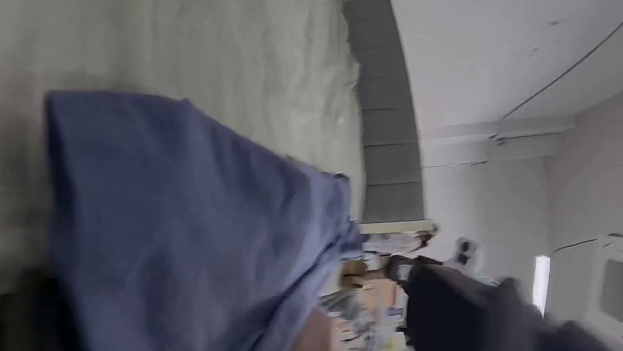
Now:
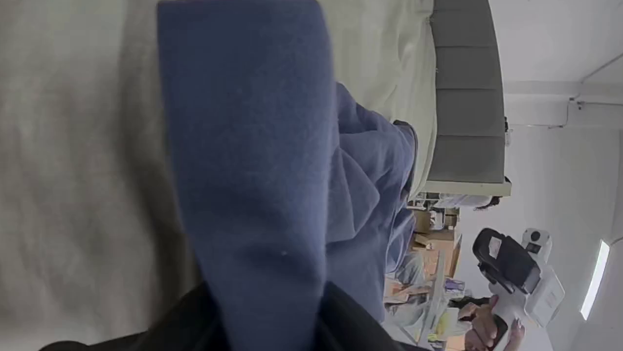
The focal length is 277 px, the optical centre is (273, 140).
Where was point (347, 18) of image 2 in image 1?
[308, 119]
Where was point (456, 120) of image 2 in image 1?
[380, 171]
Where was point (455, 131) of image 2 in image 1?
[381, 181]
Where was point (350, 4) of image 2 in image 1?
[309, 108]
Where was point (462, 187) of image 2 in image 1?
[392, 226]
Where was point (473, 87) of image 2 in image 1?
[394, 142]
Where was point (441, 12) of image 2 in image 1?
[366, 80]
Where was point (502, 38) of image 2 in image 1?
[421, 90]
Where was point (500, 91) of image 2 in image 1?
[418, 144]
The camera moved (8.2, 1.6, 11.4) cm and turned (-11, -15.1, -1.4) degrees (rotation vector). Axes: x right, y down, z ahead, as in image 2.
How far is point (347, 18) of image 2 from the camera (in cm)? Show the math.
In image 1: (308, 119)
Lens distortion: too large to triangulate
Depth by eye ≈ 24.2 cm
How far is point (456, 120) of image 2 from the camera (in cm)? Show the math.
In image 1: (380, 171)
Lens distortion: too large to triangulate
Depth by eye ≈ 83.4 cm
